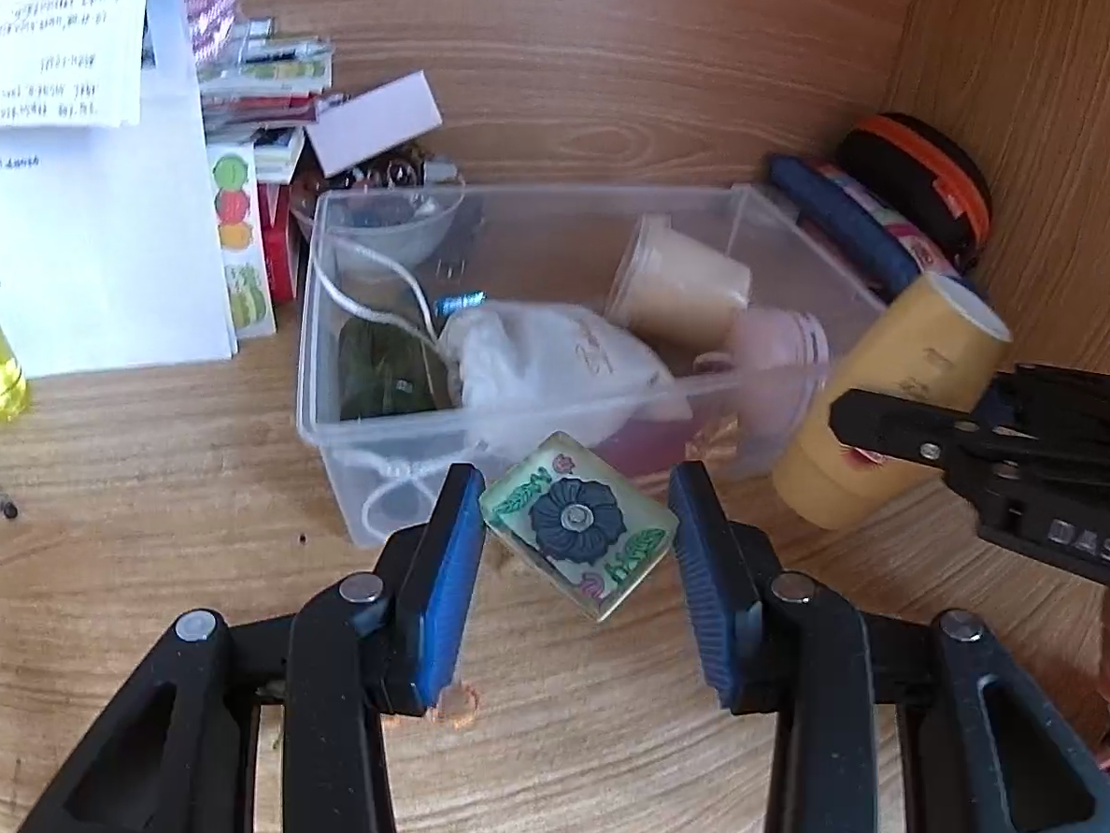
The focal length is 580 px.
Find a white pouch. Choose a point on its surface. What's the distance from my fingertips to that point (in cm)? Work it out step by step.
Where the fingertips would meet: at (578, 486), depth ≈ 13.1 cm
White pouch: at (520, 356), depth ≈ 22.0 cm
Ahead = object depth - fingertip depth = 22.0 - 13.1 = 8.9 cm
Right of the fingertips ≈ -2.2 cm
Down from the fingertips ≈ -2.7 cm
Straight-line distance = sqrt(ahead^2 + right^2 + down^2) = sqrt(8.9^2 + (-2.2)^2 + (-2.7)^2) = 9.6 cm
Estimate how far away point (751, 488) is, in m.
0.253
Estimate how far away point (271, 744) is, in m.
0.130
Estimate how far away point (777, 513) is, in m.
0.242
